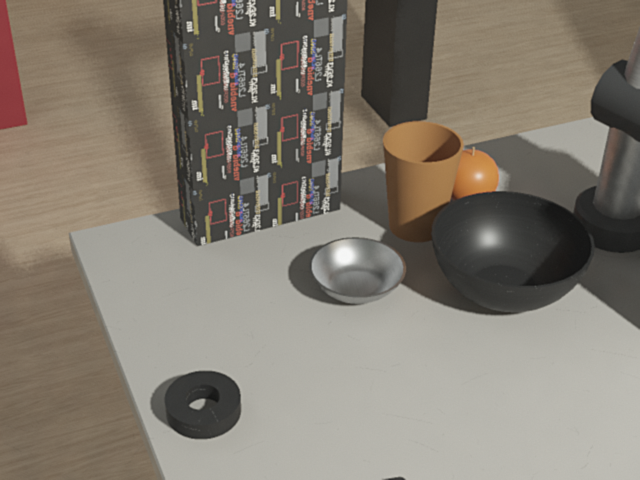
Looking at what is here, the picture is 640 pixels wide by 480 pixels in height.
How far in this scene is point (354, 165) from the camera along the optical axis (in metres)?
2.922

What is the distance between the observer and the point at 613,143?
3.693ft

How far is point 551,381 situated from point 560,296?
0.295 ft

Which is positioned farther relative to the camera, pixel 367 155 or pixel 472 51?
pixel 472 51

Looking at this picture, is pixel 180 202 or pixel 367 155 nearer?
pixel 180 202

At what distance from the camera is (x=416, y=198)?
3.740ft

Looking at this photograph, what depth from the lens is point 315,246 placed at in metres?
1.176

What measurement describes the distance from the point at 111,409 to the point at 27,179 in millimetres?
926

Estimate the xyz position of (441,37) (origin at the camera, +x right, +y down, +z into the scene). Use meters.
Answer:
(0.417, -0.695, 3.575)

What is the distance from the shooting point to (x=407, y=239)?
3.887 feet

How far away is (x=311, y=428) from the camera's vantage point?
0.956 m

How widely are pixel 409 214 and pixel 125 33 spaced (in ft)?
8.563

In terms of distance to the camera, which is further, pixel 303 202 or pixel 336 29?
pixel 303 202

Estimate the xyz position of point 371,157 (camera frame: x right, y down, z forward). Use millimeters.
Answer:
(146, -234, 2957)

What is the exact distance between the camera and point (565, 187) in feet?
4.198

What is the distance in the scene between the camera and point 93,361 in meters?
2.277

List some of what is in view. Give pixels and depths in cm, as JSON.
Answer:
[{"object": "cup", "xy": [419, 181], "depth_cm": 112.3}]

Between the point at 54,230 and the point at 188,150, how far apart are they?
1.646 meters
